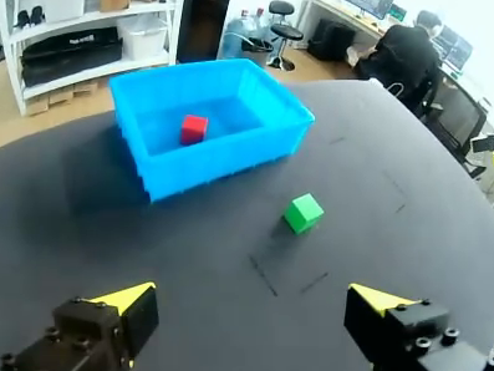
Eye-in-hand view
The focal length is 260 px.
the green cube at (304, 212) span across (m)	0.040
depth of the blue plastic box (m)	0.396
the red cube at (193, 131) distance to camera (m)	0.314
